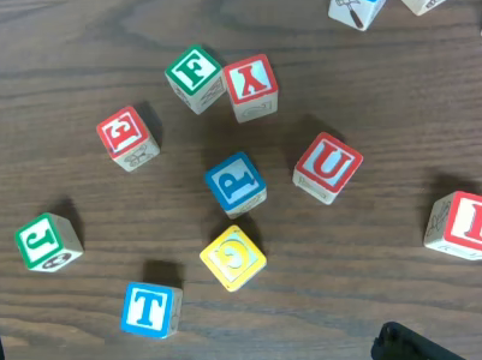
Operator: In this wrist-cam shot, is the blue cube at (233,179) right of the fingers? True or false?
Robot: true
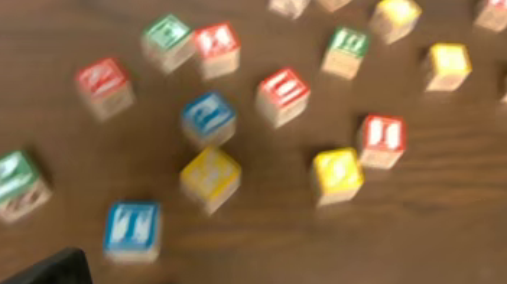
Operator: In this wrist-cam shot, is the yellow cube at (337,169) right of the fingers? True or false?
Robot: true
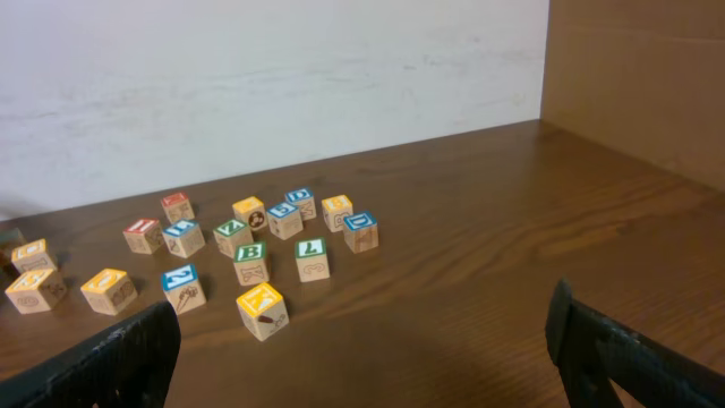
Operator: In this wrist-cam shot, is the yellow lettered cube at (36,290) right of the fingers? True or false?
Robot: false
